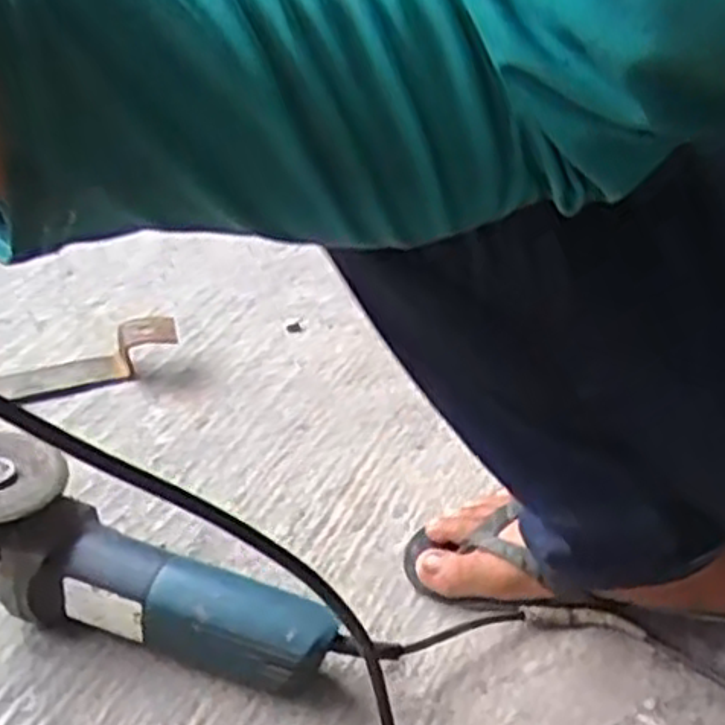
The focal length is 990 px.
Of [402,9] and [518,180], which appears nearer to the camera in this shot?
[402,9]

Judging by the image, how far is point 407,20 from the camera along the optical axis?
29.5cm

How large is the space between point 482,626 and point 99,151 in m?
0.46

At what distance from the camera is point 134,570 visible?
609mm

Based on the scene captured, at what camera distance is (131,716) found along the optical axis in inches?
22.90

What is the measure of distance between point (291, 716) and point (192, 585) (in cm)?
10.1

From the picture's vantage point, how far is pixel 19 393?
854mm

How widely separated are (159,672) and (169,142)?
0.42 m

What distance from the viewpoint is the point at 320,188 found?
30.7cm

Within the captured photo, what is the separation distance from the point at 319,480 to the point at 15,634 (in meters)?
0.25

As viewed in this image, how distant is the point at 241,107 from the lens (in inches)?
10.82

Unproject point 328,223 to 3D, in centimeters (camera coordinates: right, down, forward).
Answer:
(-1.1, -4.4, 31.8)

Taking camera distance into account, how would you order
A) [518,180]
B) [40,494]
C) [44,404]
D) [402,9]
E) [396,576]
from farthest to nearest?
[44,404]
[396,576]
[40,494]
[518,180]
[402,9]

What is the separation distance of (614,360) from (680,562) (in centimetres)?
17.4

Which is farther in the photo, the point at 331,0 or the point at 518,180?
the point at 518,180

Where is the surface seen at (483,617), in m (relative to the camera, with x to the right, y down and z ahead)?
(0.081, 0.170, 0.647)

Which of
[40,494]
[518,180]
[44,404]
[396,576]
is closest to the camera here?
[518,180]

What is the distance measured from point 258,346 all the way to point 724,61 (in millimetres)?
683

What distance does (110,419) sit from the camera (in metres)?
0.83

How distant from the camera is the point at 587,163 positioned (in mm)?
323

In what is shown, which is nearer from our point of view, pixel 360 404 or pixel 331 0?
pixel 331 0

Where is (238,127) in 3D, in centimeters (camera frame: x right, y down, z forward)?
(-3.4, -6.4, 27.8)

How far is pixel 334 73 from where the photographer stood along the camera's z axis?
11.31 inches
